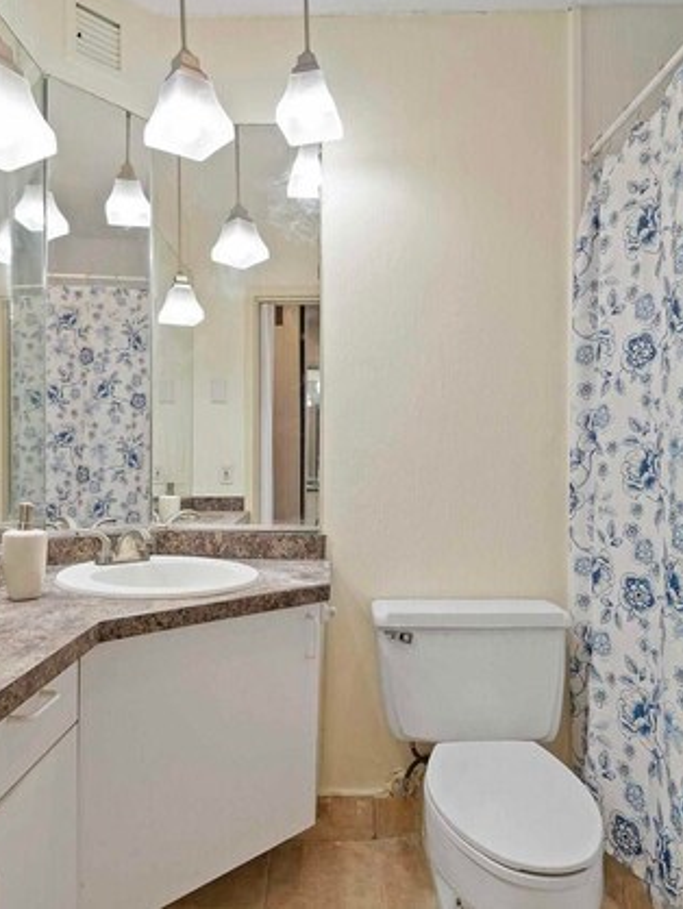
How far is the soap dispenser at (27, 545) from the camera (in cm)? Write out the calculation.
Edge pixels: (27, 501), (23, 601)
Actual size ≈ 20.9 cm
Size in pixels = √((27 - 23)² + (601 - 501)²) = 100 px
Focal length ≈ 600 px
Depth = focal length · actual size / size in pixels = 600 · 20.9 / 100 = 125.4 cm
